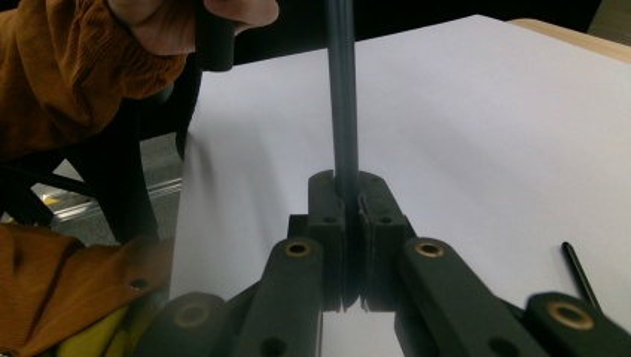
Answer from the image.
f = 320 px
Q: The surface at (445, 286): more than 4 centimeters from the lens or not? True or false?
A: True
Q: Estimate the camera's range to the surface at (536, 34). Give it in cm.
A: Roughly 46 centimeters
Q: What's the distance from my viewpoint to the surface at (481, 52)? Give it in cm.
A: Roughly 43 centimeters
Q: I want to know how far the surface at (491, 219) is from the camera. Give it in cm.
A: Roughly 22 centimeters
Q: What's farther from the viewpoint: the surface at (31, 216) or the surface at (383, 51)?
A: The surface at (31, 216)
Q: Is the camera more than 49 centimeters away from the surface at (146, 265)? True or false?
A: False
